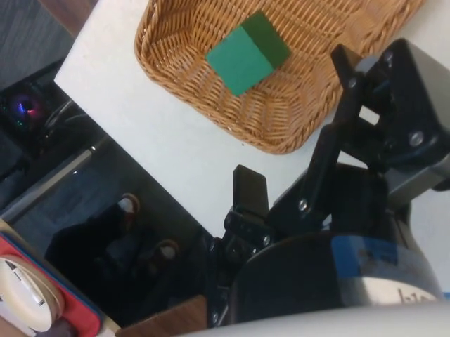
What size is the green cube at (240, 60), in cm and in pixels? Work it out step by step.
True span ≈ 6.8 cm
Opposite edges: (219, 77), (276, 32)
Span in the image = √((276 - 219)² + (77 - 32)²) = 73 px
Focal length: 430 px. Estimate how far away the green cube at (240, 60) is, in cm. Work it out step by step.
Depth = focal length · true span / span in the image = 430 · 6.8 / 73 = 40.1 cm
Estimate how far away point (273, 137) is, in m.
0.43
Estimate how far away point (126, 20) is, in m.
0.49
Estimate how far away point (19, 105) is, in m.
1.33
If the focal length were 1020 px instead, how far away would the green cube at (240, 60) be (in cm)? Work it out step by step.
Depth = focal length · true span / span in the image = 1020 · 6.8 / 73 = 95.0 cm
